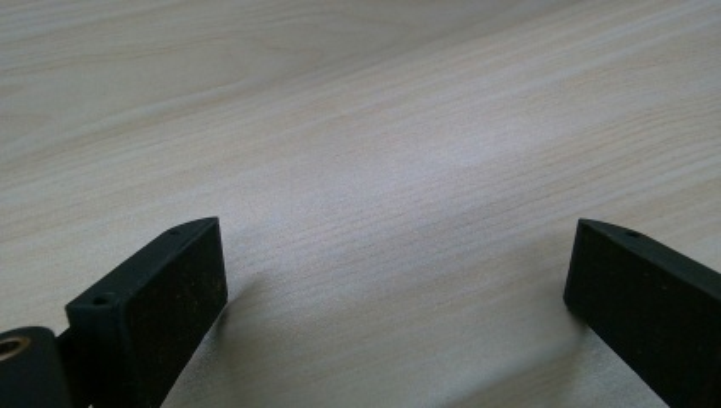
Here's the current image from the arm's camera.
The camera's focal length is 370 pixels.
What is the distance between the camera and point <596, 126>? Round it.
The distance from the camera to point <596, 126> is 0.16 meters.
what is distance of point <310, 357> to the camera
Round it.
The distance from the camera to point <310, 357> is 0.12 meters.
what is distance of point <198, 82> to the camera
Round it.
In camera coordinates, point <198, 82> has a depth of 0.18 meters.
